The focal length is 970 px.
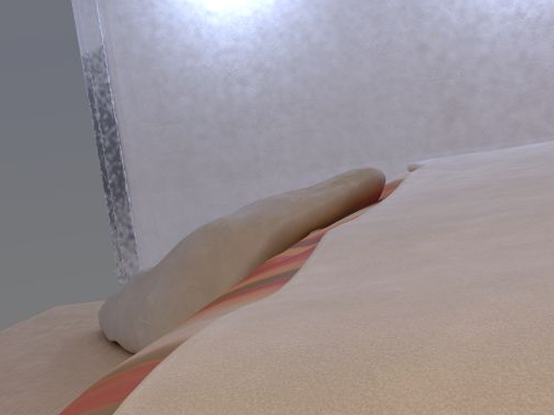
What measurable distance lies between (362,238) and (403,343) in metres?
0.35

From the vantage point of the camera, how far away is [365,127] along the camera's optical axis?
3.33m

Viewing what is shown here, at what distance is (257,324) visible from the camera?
0.47 meters

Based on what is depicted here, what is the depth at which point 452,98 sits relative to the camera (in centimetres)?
326

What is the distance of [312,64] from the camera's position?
3.35m

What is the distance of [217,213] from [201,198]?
78 mm

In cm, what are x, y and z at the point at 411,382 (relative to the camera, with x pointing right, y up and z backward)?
(5, -7, -37)

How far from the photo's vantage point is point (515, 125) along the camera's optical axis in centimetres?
322

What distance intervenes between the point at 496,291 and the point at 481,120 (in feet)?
9.40

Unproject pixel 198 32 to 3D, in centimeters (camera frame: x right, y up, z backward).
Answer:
(-28, 62, -343)

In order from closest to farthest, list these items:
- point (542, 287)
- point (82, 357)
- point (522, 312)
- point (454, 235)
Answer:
point (522, 312), point (542, 287), point (454, 235), point (82, 357)

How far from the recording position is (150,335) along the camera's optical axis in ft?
4.51

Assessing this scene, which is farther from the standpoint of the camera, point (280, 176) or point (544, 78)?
point (280, 176)

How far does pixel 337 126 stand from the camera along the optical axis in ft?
11.0

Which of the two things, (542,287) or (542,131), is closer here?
(542,287)

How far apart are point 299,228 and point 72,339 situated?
0.54 meters

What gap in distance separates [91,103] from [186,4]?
1.65 feet

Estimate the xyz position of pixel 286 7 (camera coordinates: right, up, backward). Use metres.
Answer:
(0.03, 0.69, -3.35)

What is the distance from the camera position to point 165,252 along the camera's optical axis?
3.54 meters

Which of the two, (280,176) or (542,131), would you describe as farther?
(280,176)

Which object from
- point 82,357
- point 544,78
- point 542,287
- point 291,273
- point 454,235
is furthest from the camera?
point 544,78

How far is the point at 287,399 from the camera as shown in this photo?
0.37 meters

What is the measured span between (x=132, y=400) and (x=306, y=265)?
0.29 metres
